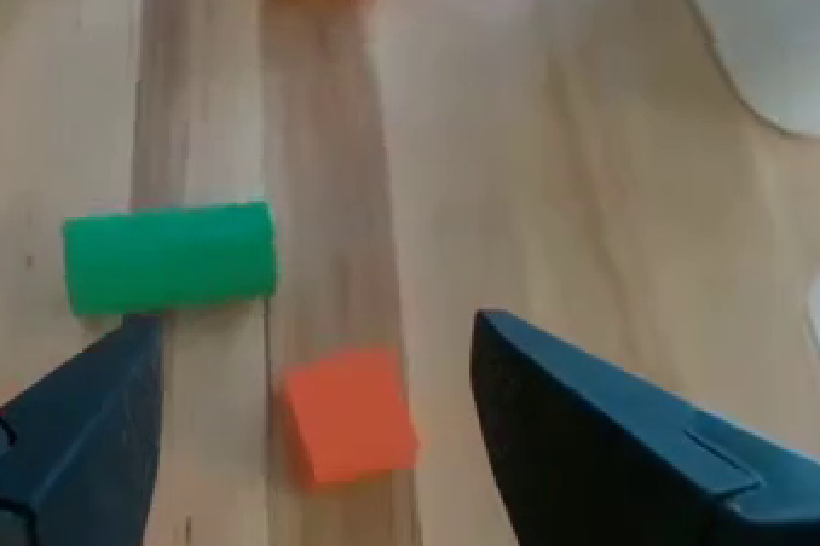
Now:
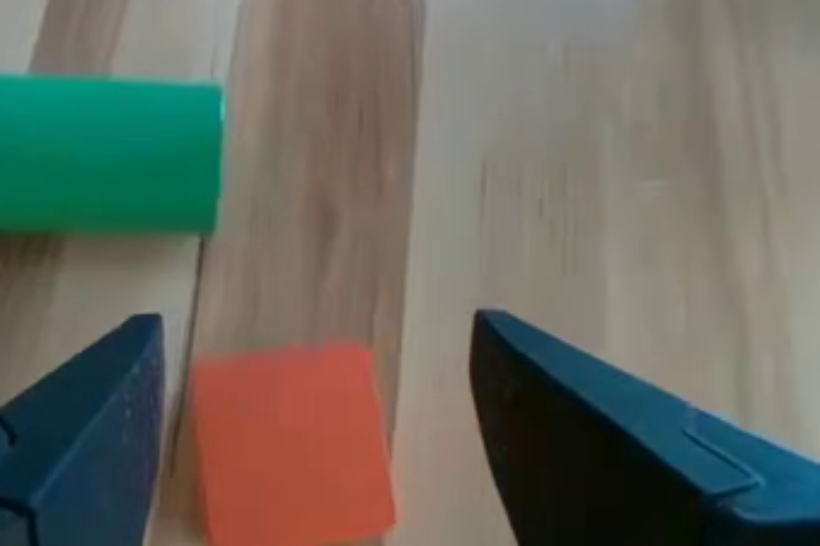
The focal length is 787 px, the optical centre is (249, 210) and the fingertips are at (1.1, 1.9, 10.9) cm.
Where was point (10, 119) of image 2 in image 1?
[138, 240]
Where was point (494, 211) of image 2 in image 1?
[452, 250]
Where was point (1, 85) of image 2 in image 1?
[123, 220]
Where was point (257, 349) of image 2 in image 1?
[313, 361]
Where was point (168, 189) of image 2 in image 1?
[244, 269]
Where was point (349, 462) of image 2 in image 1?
[386, 415]
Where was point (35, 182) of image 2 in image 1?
[162, 279]
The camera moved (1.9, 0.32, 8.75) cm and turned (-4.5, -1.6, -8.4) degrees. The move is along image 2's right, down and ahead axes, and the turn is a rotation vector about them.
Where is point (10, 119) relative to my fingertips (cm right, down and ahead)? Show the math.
Same point in image 1: (138, 240)
Lens distortion: small
With the camera's turn undone = (138, 240) rotated by (4.5, 1.6, 8.4) degrees = (162, 163)
Shift in x = 162 - 10 = 152 px
Pixels from centre = 162 - 249 = -87 px
Depth = (focal length × move right - pixels from centre × move ahead) / shift = (787 × 1.9 - (-87) × 8.75) / 152 = (1495.3 - (-761.25)) / 152 = 2256.55 / 152 = 14.8 cm
Right of the camera = (x - centre x) × depth / focal length = (10 - 249) × 14.8 / 787 = -4.5 cm
Down from the camera = (y - centre y) × depth / focal length = (119 - 210) × 14.8 / 787 = -1.7 cm
From the fingertips = (right, down, depth) - fingertips = (-4.5, -1.7, 14.8) - (1.1, 1.9, 10.9) = (-5.6, -3.6, 3.9) cm
Is that point where the fingertips would close? no
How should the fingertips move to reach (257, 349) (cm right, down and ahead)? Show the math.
Same point in image 1: (313, 361)
Lens distortion: small
With the camera's turn undone = (313, 361) rotated by (4.5, 1.6, 8.4) degrees = (316, 307)
Shift in x = 316 - 257 = 59 px
Pixels from centre = 316 - 249 = 67 px
Depth = (focal length × move right - pixels from centre × move ahead) / shift = (787 × 1.9 - 67 × 8.75) / 59 = (1495.3 - 586.25) / 59 = 909.05 / 59 = 15.4 cm
Right of the camera = (x - centre x) × depth / focal length = (257 - 249) × 15.4 / 787 = 0.2 cm
Down from the camera = (y - centre y) × depth / focal length = (349 - 210) × 15.4 / 787 = 2.7 cm
From the fingertips = (right, down, depth) - fingertips = (0.2, 2.7, 15.4) - (1.1, 1.9, 10.9) = (-0.9, 0.8, 4.5) cm
Is that point where the fingertips would close? no
